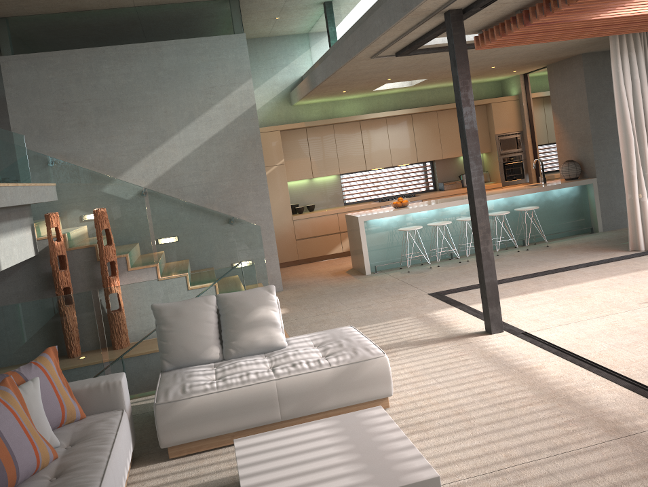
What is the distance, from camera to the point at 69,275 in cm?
680

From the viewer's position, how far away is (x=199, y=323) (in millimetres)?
4570

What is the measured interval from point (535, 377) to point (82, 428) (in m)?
3.08

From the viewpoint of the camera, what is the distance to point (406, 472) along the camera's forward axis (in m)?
2.94

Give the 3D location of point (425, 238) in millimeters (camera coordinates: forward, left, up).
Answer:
(9506, -1608, 90)

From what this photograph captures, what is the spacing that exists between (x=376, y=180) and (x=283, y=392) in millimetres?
8342

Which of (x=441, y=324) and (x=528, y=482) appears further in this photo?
(x=441, y=324)

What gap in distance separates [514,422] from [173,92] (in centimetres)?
645

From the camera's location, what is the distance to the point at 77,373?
201 inches

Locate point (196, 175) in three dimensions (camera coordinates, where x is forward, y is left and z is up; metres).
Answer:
(8.50, 1.82, 0.97)

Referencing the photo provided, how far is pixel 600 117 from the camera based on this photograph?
32.0 feet

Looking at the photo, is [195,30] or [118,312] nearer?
[118,312]

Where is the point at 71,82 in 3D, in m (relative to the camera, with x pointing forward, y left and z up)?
(8.03, 3.45, 2.19)

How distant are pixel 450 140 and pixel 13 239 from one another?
818 centimetres

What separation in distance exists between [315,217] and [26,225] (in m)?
5.48

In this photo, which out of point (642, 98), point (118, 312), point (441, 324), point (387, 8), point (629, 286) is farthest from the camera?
point (642, 98)

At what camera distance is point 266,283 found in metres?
7.52

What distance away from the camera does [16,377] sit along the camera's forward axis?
3.53 m

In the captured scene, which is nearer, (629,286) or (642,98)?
(629,286)

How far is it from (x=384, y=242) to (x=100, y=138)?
4434mm

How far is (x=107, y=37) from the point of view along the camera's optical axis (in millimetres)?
8077

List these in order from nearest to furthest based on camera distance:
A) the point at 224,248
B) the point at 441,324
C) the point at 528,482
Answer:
1. the point at 528,482
2. the point at 441,324
3. the point at 224,248

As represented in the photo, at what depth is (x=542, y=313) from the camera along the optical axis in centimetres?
605
